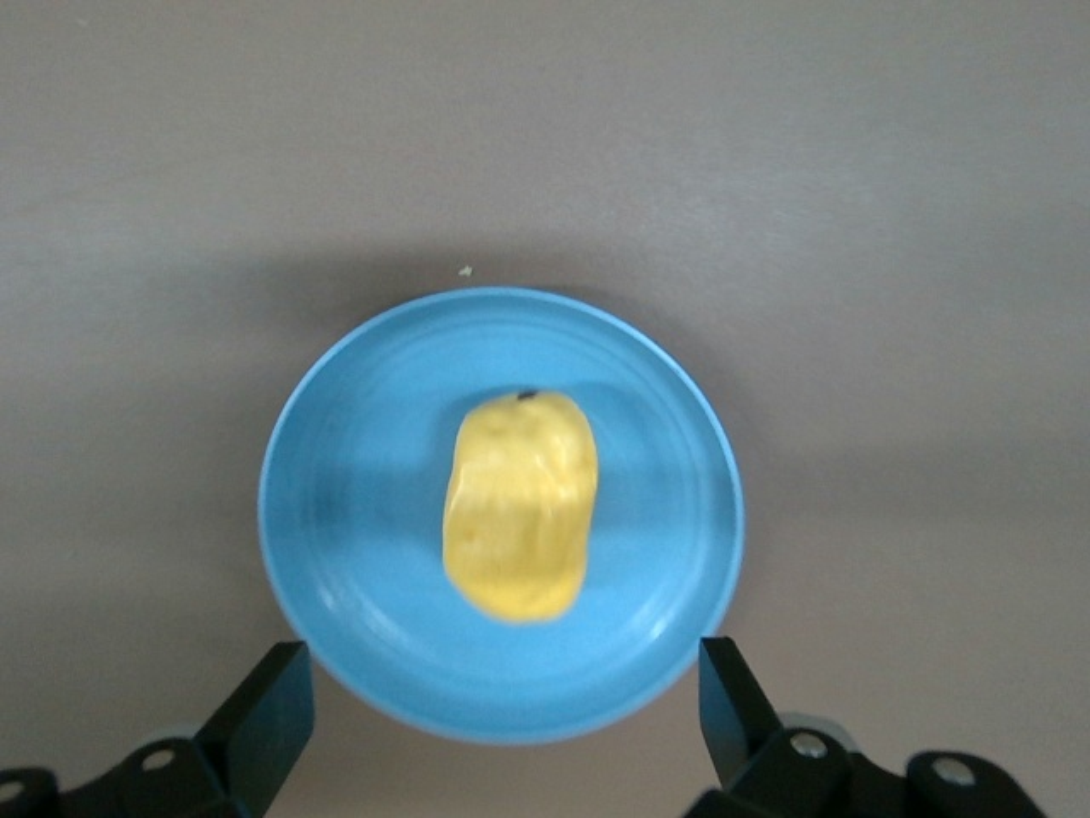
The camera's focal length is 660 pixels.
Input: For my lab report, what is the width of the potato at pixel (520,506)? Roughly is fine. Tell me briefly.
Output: About 2 inches, judging by the image.
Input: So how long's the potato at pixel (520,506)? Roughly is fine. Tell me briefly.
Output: Maybe 3 inches.
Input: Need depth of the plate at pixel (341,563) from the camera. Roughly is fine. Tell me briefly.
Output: Approximately 11 inches.
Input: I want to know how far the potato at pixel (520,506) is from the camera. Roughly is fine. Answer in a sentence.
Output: That's 9 inches.
